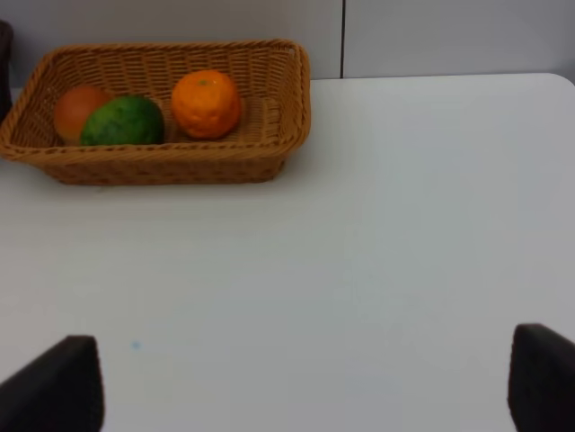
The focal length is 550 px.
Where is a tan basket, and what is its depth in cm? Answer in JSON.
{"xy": [268, 69], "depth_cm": 62.6}
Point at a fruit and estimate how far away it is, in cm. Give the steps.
Pixel: (207, 103)
Edges: (172, 104), (240, 104)
Span in pixels = 240 - 172 = 68 px
True span ≈ 7.2 cm
Depth = focal length · true span / span in pixels = 550 · 7.2 / 68 = 58.2 cm
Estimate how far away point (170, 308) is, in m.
0.45
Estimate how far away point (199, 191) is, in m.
0.55
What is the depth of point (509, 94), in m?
0.64
